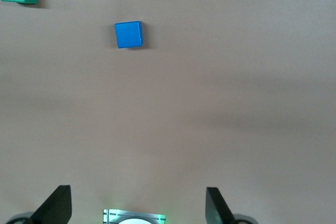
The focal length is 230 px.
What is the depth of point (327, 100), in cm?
55.9
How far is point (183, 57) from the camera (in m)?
0.530
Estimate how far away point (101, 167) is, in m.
0.653
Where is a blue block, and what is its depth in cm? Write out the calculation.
Position in the image: (129, 34)
Opposite edges: (116, 36), (143, 33)
Size in pixels = sqrt((143 - 116)^2 + (36 - 33)^2) = 27 px
True size: about 5.6 cm
Depth = focal length * true size / size in pixels = 230 * 5.6 / 27 = 47.7 cm
